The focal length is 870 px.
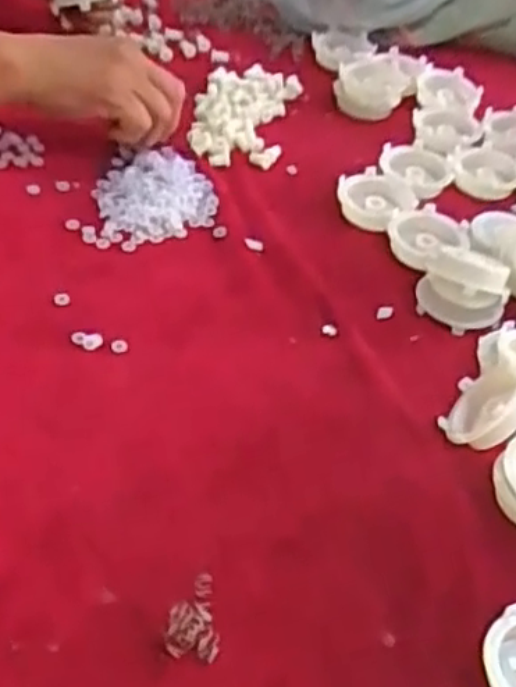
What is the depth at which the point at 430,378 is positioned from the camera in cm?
54.3

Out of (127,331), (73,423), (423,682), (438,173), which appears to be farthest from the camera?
(438,173)

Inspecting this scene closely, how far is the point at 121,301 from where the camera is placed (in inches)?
22.36

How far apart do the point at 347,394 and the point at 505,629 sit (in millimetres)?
169

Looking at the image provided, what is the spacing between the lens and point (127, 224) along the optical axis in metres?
0.63

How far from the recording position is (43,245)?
0.60 m

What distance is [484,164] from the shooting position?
723 mm

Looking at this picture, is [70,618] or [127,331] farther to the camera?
[127,331]

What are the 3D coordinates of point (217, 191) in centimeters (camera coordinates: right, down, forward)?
(-3.1, -11.3, 66.9)

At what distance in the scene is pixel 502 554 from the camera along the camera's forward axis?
17.76 inches

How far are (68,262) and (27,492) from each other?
0.655ft

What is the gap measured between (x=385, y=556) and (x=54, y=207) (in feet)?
1.15

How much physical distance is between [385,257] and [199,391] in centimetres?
20.6

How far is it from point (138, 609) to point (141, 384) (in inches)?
5.70

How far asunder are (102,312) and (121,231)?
0.286 feet

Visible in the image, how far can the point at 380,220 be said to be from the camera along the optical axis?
654 mm

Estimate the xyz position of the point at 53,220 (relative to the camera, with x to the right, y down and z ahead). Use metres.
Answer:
(-0.145, -0.086, 0.623)

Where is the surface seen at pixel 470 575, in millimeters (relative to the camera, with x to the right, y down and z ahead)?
(109, 119, 442)

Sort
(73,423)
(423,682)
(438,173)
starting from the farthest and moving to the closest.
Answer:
(438,173) > (73,423) > (423,682)

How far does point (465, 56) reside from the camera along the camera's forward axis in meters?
0.87

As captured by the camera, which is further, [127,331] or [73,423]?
[127,331]

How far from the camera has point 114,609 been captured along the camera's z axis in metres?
0.40

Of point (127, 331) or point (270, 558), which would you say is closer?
point (270, 558)
